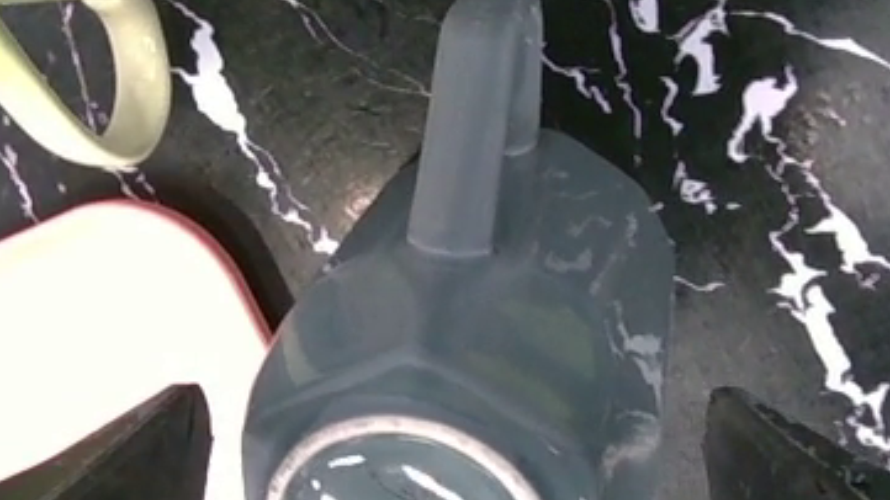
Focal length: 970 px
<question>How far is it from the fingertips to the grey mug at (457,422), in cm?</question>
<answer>0.7 cm</answer>
